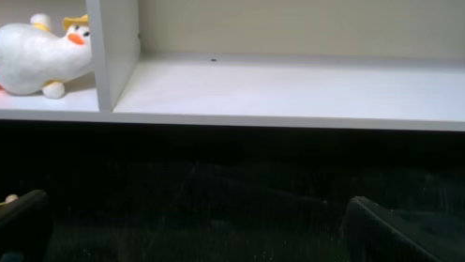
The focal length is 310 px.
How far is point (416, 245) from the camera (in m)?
0.070
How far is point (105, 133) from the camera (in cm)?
43.8
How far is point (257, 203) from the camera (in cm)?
32.7
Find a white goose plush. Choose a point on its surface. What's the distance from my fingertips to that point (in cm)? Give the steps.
Where the fingertips would meet: pixel (199, 198), depth ~ 9.9 cm
White goose plush: pixel (37, 60), depth ~ 31.8 cm
Forward = object depth - fingertip depth = 31.8 - 9.9 = 21.9 cm
Right of the fingertips ~ -16.7 cm
Down from the fingertips ~ -7.6 cm
Straight-line distance = sqrt(forward**2 + right**2 + down**2) = sqrt(21.9**2 + (-16.7)**2 + (-7.6)**2) = 28.6 cm
